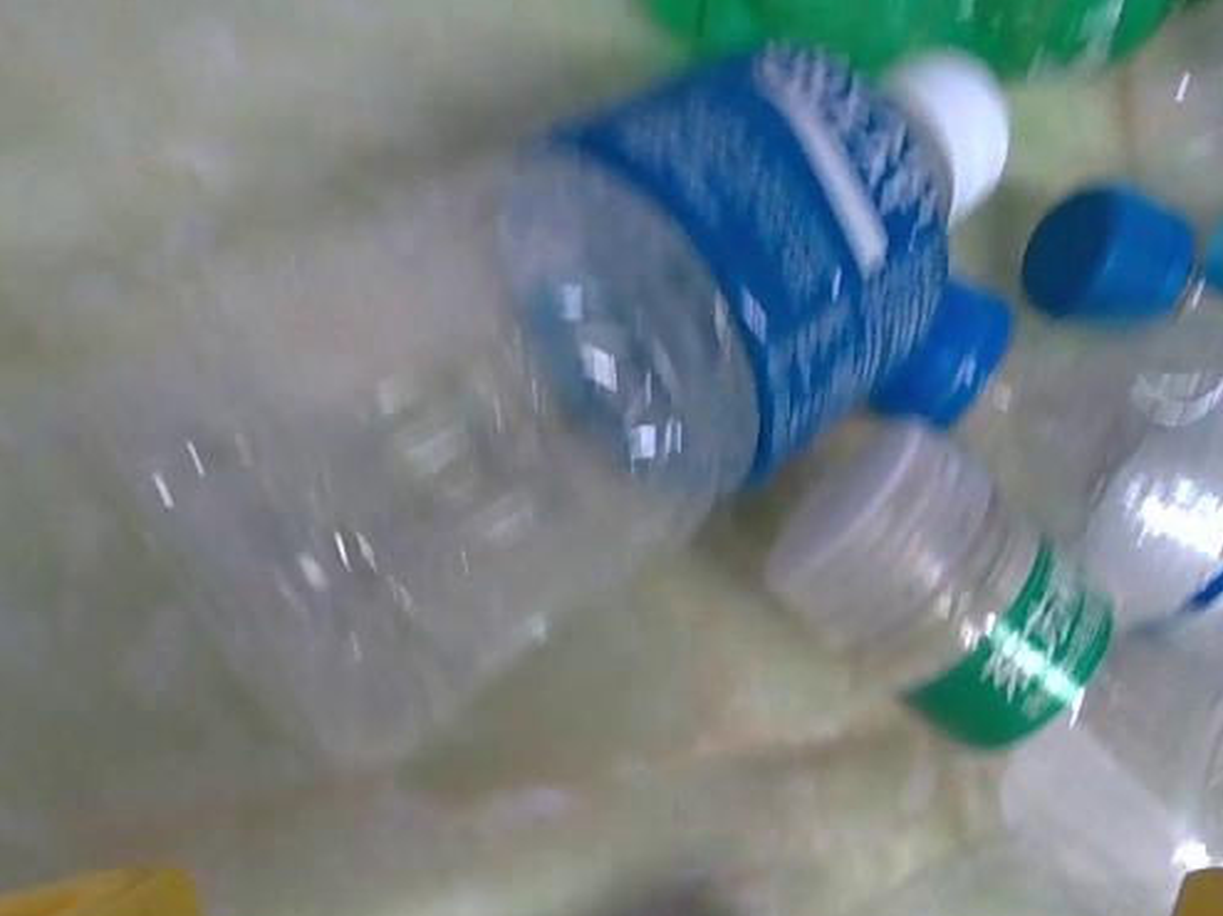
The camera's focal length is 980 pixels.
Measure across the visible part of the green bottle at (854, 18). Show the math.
True size ~ 11.0 cm
Endpoints: (657, 18), (1162, 18)
Size in the image = 1162 - 657 = 505 px
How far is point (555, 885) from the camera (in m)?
0.17
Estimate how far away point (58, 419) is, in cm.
15.1
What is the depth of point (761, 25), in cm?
17.5
